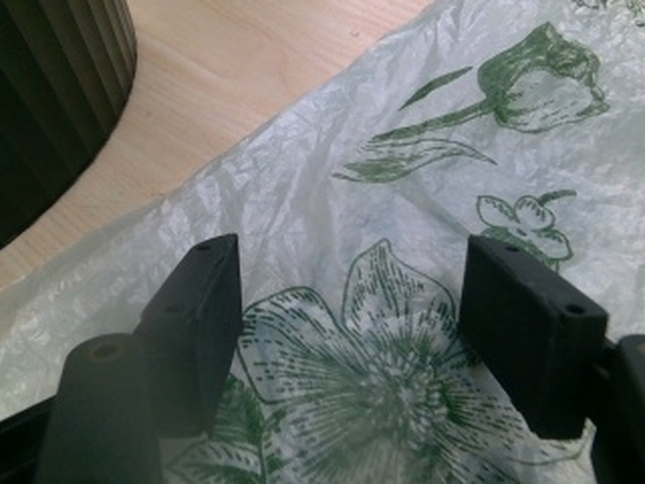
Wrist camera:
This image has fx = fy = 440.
### Which one is closer up, the spot at pixel column 349, row 113 or the spot at pixel column 440, row 309?
spot at pixel column 440, row 309

### which one closer to camera, the spot at pixel column 95, row 132 or the spot at pixel column 347, row 73?
spot at pixel column 95, row 132

### Between the spot at pixel column 444, row 438 and the spot at pixel column 297, row 214, what's closest to the camera?
spot at pixel column 444, row 438

### Determine whether the spot at pixel column 416, row 93 is positioned at a distance of less than 6.4 cm from the camera.
No

### Distance, the spot at pixel column 95, row 132 to the spot at pixel column 440, row 309, in centimeters?
11.6

